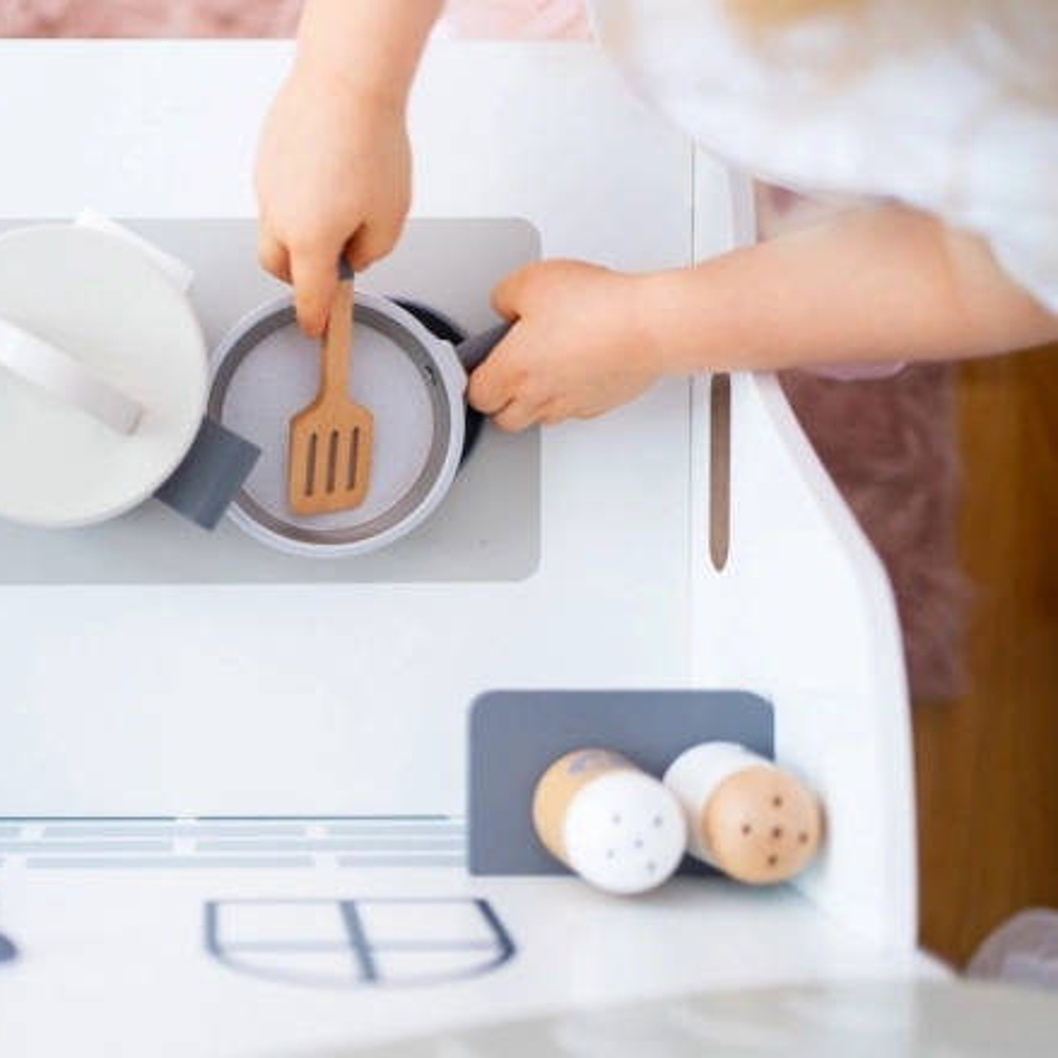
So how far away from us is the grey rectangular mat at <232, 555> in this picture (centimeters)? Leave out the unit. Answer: 92.7
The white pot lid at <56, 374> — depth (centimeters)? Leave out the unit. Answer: 81.9
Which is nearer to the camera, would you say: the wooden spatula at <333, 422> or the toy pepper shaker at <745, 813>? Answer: toy pepper shaker
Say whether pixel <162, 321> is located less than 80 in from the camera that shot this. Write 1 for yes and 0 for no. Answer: 1
